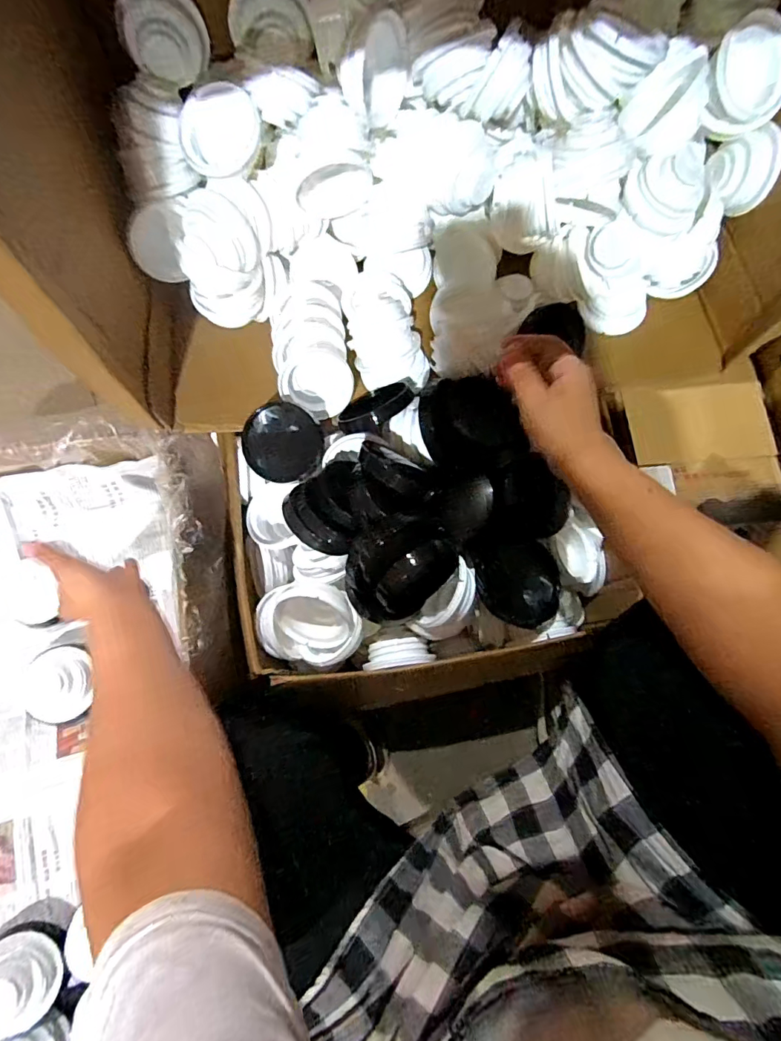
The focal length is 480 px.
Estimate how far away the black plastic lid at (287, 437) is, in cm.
52.9
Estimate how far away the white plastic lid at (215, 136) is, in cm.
47.1
